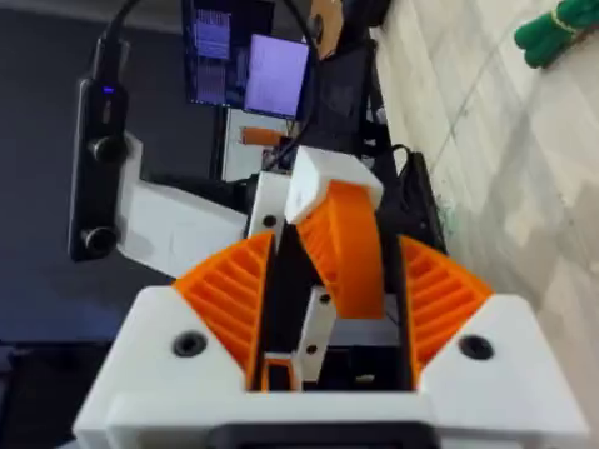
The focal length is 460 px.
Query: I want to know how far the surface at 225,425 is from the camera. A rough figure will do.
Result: 9 cm.
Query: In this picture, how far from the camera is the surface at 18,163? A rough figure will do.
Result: 216 cm.
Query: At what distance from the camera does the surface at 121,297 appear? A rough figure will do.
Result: 205 cm.
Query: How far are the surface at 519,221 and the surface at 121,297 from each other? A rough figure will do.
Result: 199 cm.
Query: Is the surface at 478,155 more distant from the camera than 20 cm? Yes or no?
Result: Yes.
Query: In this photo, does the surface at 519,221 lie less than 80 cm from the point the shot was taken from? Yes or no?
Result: Yes.
